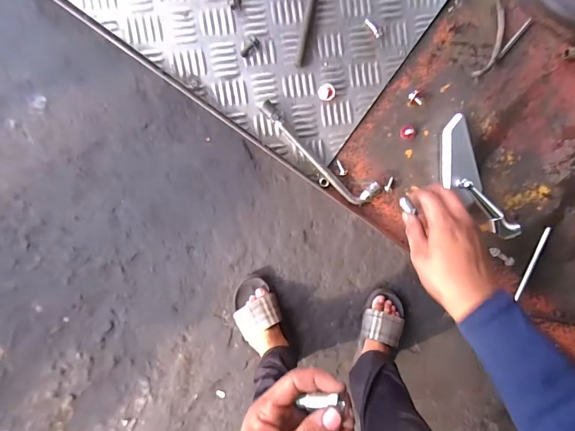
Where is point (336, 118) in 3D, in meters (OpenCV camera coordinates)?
(0.065, -0.126, 0.425)

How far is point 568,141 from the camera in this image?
0.427 m

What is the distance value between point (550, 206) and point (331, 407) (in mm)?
421

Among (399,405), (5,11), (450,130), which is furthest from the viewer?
(5,11)

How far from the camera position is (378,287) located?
886mm

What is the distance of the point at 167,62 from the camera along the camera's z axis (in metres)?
0.417

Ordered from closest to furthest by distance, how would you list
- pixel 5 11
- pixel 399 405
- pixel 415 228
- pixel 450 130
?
pixel 415 228, pixel 450 130, pixel 399 405, pixel 5 11

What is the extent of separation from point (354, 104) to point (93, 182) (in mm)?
725

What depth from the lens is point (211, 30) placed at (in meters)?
0.414

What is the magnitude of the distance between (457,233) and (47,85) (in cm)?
93.4

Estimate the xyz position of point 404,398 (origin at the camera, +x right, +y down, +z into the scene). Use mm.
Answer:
(268, 416, 732)

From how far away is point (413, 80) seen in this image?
1.376 feet

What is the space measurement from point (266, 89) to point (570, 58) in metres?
0.413

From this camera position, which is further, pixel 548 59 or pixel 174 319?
pixel 174 319

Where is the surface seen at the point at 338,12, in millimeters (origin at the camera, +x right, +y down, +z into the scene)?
(65, -253, 410)

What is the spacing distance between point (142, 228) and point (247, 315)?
0.337 m

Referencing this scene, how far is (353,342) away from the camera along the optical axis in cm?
91.9

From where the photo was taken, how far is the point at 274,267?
0.885 meters

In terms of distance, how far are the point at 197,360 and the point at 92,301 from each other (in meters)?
0.304

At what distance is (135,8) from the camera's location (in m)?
0.410

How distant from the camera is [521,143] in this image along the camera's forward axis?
42.8cm

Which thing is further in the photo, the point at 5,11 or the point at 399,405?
the point at 5,11

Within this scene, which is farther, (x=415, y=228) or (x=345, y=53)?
(x=345, y=53)
